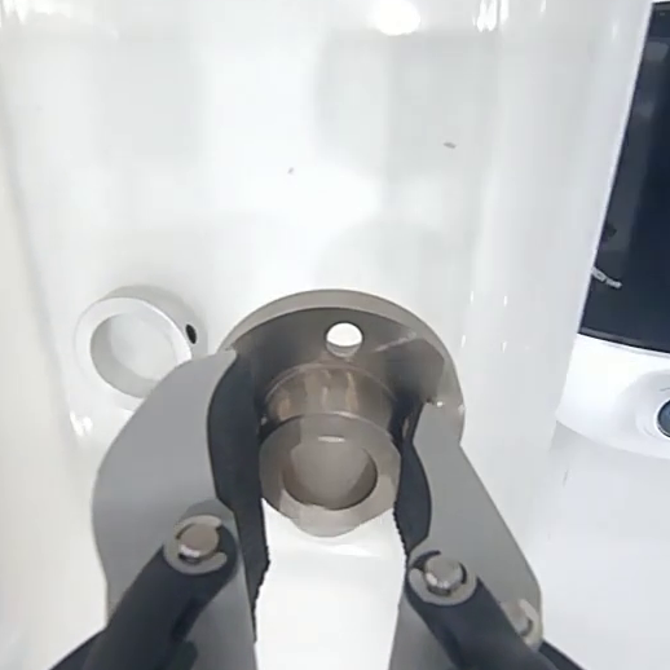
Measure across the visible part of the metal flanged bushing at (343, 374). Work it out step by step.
True span ≈ 4.7 cm
Edges: (322, 291), (380, 513)
Apparent span = √((380 - 322)² + (513 - 291)²) = 229 px
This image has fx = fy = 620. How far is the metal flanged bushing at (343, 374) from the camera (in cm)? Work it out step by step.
Depth = focal length · true span / apparent span = 620 · 4.7 / 229 = 12.7 cm
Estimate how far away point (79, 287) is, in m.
0.25
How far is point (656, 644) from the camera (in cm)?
125.4
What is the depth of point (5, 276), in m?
0.25
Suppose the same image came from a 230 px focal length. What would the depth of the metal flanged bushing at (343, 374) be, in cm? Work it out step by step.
Depth = focal length · true span / apparent span = 230 · 4.7 / 229 = 4.7 cm
